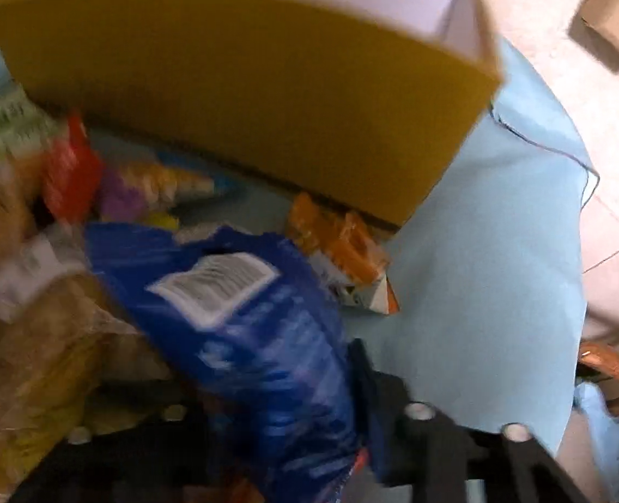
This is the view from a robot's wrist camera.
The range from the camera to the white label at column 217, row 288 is 7.4 centimeters.
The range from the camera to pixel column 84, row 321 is 8.6 centimeters.
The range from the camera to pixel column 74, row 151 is 12.1 centimeters.
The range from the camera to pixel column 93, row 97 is 16.4 centimeters.
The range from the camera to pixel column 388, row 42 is 8.8 centimeters.
